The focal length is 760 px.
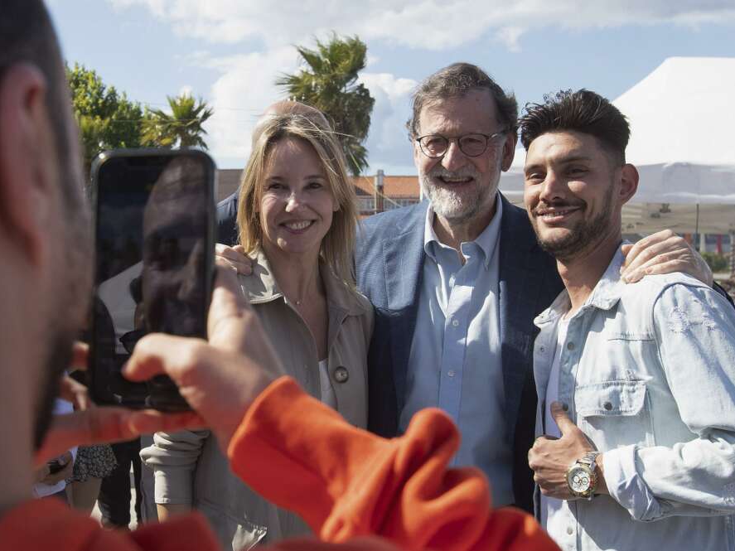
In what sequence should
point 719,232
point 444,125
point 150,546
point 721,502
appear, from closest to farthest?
point 150,546 → point 721,502 → point 444,125 → point 719,232

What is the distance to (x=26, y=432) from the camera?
58 centimetres

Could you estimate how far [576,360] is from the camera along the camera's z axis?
7.56ft

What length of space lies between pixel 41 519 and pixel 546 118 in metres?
2.28

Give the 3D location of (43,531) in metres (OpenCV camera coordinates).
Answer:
(-0.23, 0.18, 0.54)

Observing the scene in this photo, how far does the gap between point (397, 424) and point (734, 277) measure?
11.2 m

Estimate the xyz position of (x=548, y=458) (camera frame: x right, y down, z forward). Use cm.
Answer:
(52, 53, 217)

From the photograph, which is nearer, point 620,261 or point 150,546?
point 150,546

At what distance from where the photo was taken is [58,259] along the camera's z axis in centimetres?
61

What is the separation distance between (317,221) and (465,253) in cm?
60

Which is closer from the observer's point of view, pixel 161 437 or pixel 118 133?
pixel 161 437

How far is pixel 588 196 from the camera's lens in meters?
2.46

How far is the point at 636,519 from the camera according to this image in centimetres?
205

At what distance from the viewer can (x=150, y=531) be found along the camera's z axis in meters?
0.63

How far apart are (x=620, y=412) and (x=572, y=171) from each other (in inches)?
32.5

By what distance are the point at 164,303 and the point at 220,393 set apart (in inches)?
6.3

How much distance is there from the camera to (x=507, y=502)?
8.60ft

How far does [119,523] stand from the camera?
5.22m

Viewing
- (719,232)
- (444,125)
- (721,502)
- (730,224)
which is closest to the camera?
(721,502)

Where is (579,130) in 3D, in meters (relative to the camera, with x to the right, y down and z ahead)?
(0.70, -0.48, 2.50)

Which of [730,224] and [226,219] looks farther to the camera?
[730,224]

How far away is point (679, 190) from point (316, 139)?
16.4 feet

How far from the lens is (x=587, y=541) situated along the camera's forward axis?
2.18m
